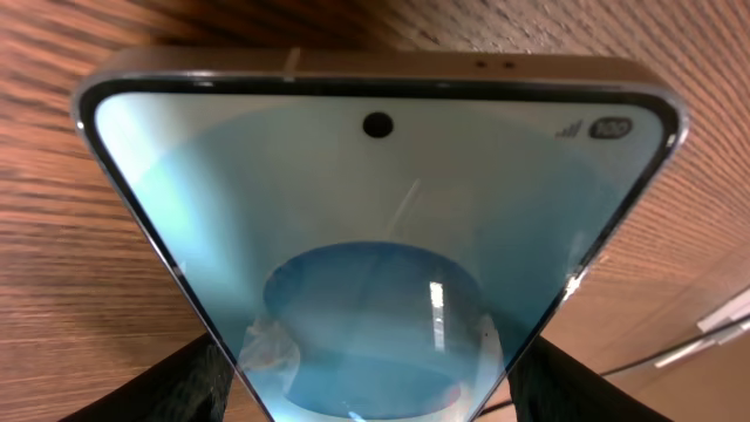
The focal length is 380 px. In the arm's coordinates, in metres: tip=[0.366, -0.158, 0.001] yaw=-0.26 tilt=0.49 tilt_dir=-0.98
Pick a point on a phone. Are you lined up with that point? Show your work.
Phone: pixel (379, 197)
Where the gripper would land: (371, 346)
Gap right in the image ~ -0.001 m
Gap up in the image ~ 0.056 m
Image right, in the arm's axes = (cos(yaw), sin(yaw)) = (cos(-0.26), sin(-0.26)) = (0.966, -0.257)
Image up, in the arm's axes = (-sin(yaw), cos(yaw)) = (0.257, 0.966)
Move = gap right * image right + gap up * image up = -0.001 * (0.966, -0.257) + 0.056 * (0.257, 0.966) = (0.013, 0.054) m
Target = tip + move = (0.366, -0.158) + (0.013, 0.054) = (0.379, -0.104) m
Distance to move = sqrt(0.013**2 + 0.054**2) = 0.056 m
Lined up (within 0.02 m)? 0.056 >= 0.02, so no
